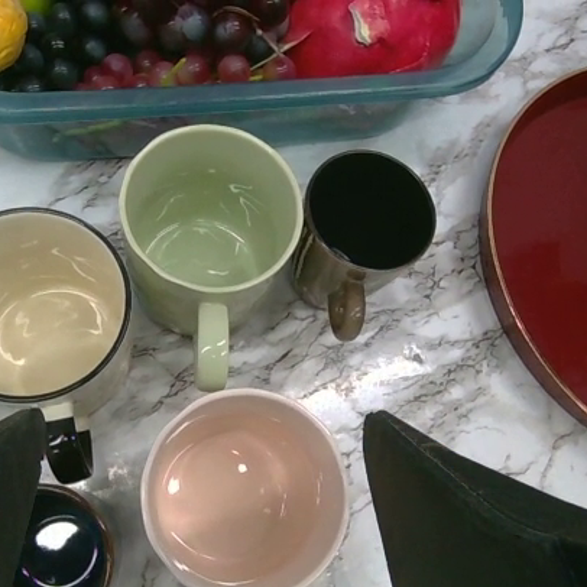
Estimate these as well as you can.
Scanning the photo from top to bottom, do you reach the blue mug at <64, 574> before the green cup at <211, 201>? no
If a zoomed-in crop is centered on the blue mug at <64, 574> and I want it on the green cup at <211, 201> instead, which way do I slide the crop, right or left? right
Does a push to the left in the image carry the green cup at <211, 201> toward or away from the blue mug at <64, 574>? toward
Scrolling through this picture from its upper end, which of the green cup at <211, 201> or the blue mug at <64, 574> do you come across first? the green cup
